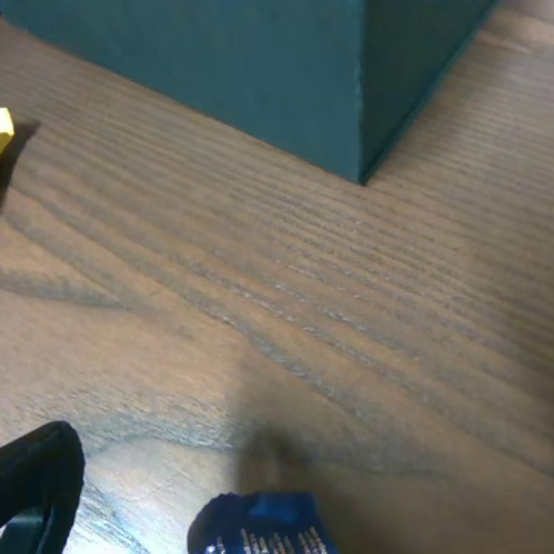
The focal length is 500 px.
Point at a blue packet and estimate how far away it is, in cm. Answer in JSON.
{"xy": [266, 522], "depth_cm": 11.9}
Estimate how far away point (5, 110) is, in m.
0.201
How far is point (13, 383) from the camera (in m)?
0.160
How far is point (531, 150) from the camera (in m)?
0.192
